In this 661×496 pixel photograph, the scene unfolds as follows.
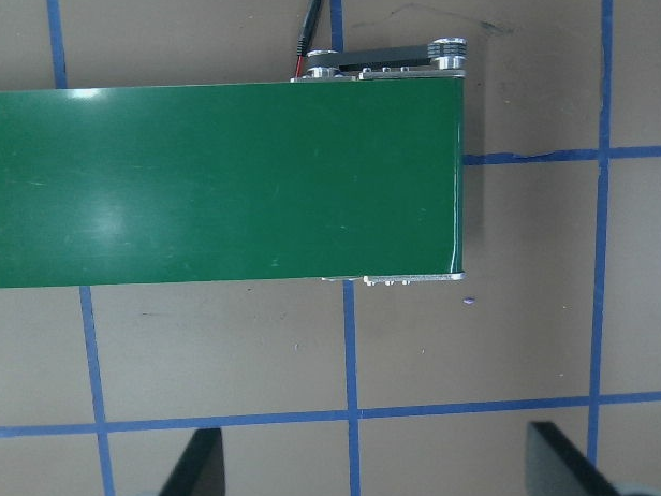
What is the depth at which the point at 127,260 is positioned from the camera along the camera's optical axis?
384 mm

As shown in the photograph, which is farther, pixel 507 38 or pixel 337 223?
pixel 507 38

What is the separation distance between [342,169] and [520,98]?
18.6 centimetres

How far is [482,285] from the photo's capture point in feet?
1.53

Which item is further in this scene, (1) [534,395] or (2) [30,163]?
(1) [534,395]

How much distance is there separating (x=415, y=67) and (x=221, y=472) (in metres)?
0.33

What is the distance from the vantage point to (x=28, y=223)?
380mm

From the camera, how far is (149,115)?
37.1 centimetres

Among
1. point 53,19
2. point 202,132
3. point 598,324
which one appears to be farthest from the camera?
point 598,324

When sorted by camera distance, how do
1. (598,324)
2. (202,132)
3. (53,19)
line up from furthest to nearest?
(598,324)
(53,19)
(202,132)

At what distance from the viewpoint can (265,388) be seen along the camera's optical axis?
1.569ft

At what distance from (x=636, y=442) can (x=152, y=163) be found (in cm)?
52.7

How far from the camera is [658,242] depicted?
0.46m

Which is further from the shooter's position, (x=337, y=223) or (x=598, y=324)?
(x=598, y=324)

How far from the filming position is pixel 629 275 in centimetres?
46.7

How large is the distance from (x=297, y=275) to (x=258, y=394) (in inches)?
6.21

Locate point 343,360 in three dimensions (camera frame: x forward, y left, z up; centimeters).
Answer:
(47.5, -1.3, -10.8)

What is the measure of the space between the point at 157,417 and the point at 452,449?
0.29 m

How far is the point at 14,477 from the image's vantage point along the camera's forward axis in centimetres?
48.9

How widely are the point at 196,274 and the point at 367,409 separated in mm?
219

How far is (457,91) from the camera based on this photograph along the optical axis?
372 millimetres

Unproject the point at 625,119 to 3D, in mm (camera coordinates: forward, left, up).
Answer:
(445, -266, 116)

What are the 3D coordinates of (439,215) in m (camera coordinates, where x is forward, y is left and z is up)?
(0.387, -0.085, 0.026)
